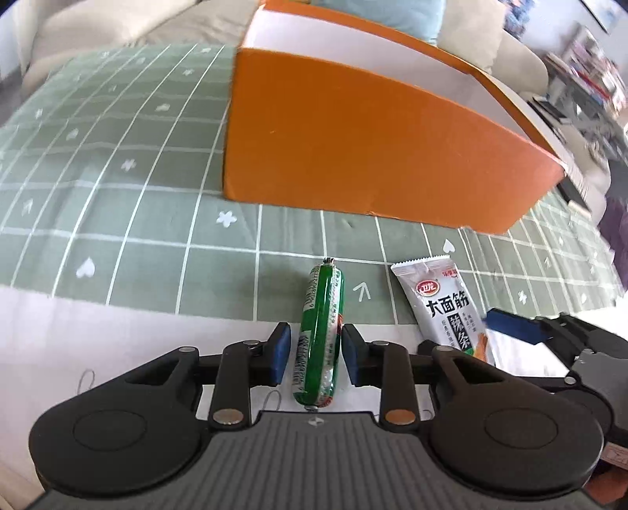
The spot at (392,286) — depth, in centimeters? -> 20.9
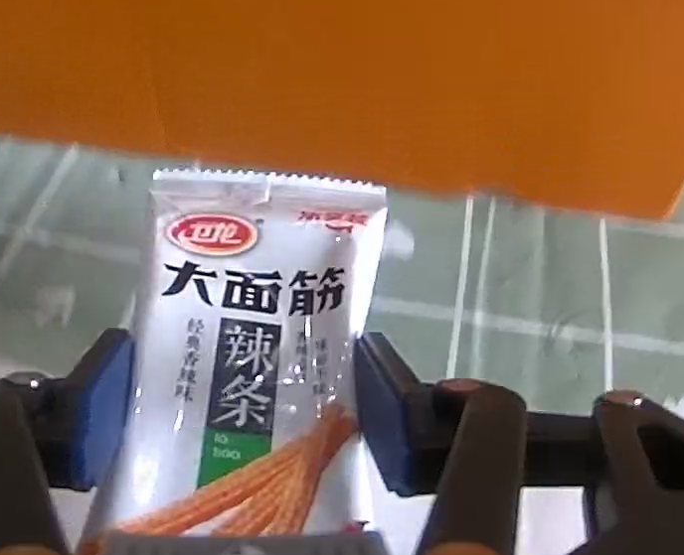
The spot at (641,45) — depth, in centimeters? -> 19.2
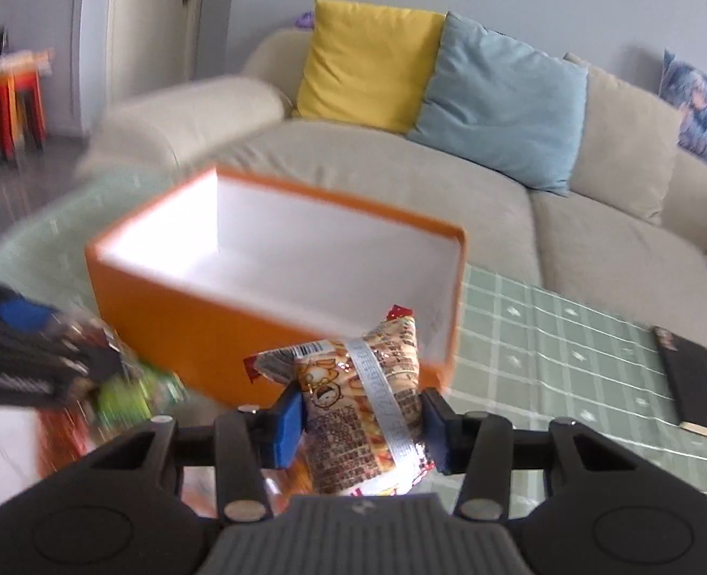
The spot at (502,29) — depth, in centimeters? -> 110.1
